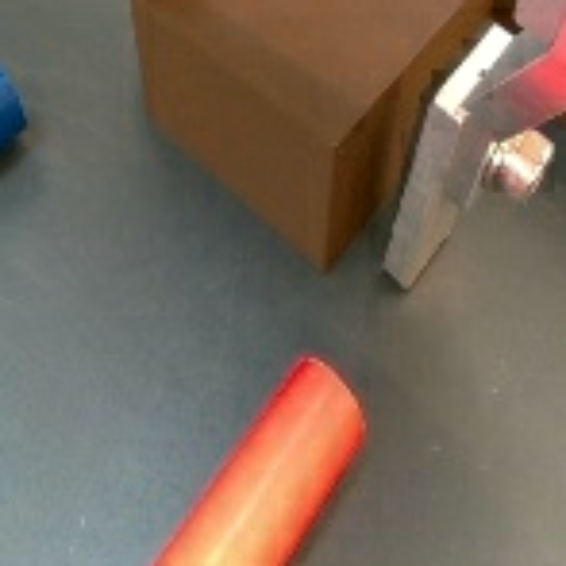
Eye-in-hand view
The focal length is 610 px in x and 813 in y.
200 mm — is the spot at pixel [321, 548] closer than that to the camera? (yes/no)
yes
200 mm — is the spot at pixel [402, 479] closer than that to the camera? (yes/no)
yes
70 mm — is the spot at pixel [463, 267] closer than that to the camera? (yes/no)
no
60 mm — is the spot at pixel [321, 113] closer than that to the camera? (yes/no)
no
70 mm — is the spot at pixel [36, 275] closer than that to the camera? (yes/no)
no
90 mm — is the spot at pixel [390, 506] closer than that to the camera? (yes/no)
no
